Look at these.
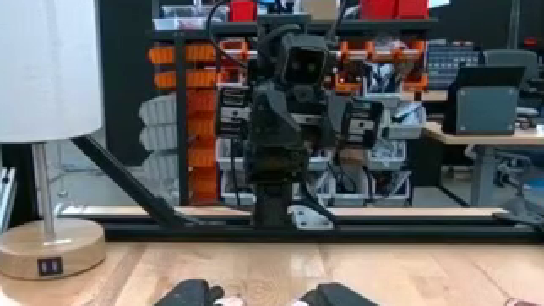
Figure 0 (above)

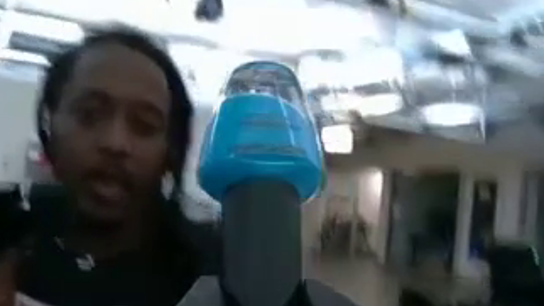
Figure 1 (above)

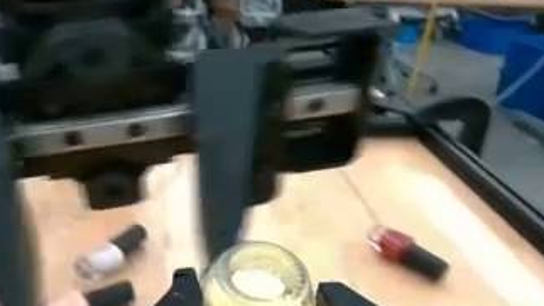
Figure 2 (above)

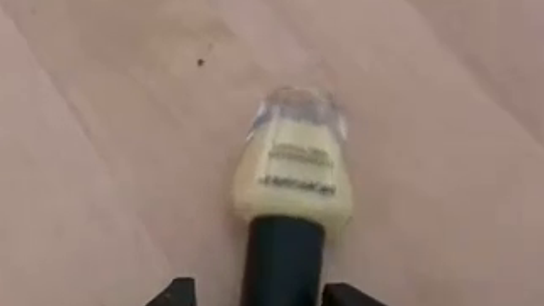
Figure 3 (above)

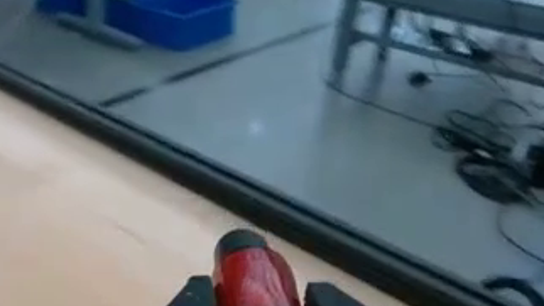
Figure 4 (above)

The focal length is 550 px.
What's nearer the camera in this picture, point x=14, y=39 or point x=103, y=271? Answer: Point x=103, y=271.
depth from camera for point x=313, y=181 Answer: About 208.4cm.
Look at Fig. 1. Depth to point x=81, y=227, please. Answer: About 53.5cm.
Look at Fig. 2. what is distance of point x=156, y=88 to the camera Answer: About 16.7cm.
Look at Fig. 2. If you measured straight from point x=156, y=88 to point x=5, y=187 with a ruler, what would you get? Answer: About 5.5cm.
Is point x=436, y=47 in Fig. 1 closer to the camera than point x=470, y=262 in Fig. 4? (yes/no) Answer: No.
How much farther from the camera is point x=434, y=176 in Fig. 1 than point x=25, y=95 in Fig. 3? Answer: 403.2cm.
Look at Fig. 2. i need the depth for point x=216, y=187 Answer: About 13.8cm.
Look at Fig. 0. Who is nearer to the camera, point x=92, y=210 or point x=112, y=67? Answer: Point x=92, y=210.
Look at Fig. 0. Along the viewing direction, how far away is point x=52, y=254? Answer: About 61.5cm.
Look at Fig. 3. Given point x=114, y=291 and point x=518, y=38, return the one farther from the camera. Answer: Point x=518, y=38.
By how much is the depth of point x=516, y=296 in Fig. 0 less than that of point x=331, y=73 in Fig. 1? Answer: 346.7cm.
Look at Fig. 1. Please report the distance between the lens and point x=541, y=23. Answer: About 376.1cm.
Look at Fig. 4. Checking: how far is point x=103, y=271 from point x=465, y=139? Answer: About 234.4cm.
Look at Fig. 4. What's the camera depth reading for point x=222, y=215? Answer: About 36.0cm.
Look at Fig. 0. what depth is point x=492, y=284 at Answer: About 63.8cm.
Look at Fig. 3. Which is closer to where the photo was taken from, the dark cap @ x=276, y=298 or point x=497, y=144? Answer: The dark cap @ x=276, y=298.
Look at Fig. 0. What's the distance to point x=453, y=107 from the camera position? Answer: About 233.7cm.
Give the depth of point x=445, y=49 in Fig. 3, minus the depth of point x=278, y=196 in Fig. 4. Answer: -20.6cm.
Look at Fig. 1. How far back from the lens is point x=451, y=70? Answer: About 404.1cm.
